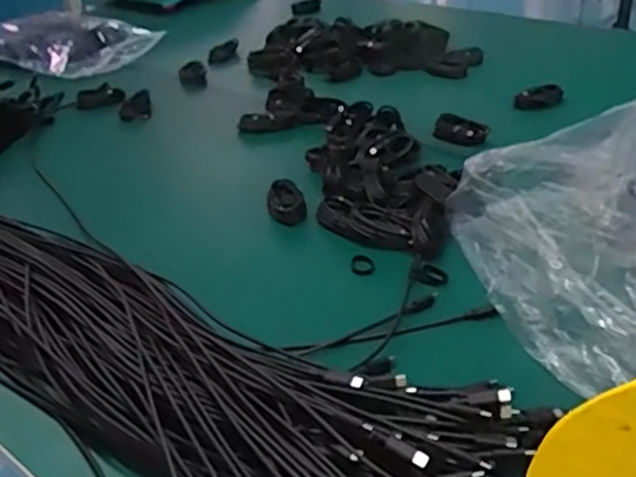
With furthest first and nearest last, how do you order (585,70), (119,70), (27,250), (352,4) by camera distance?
(352,4) → (119,70) → (585,70) → (27,250)

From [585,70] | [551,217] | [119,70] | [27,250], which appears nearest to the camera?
[551,217]

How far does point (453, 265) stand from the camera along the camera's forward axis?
2.193 ft

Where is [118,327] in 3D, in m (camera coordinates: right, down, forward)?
(-0.156, 0.070, 0.549)

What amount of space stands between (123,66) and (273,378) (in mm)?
876

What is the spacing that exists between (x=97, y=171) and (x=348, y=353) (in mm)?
572

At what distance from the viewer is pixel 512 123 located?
955 mm

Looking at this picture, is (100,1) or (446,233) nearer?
(446,233)

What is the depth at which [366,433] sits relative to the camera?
1.451ft

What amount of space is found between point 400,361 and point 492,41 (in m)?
0.81

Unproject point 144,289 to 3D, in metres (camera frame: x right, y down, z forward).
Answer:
(-0.148, 0.044, 0.602)

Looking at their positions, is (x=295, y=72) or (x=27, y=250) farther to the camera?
(x=295, y=72)

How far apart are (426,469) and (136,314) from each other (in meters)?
0.26

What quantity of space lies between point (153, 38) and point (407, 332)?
2.980ft

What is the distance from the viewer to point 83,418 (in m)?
0.52

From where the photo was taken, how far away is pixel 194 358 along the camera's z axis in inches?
19.98

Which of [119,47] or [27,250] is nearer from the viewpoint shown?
[27,250]

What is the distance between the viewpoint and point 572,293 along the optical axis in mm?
535

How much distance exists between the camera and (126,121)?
1025mm

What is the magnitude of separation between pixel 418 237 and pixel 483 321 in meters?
0.12

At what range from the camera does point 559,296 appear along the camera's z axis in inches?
21.43

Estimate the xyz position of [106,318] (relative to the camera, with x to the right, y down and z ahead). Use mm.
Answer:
(-168, 63, 558)

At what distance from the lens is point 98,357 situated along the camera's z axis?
532mm
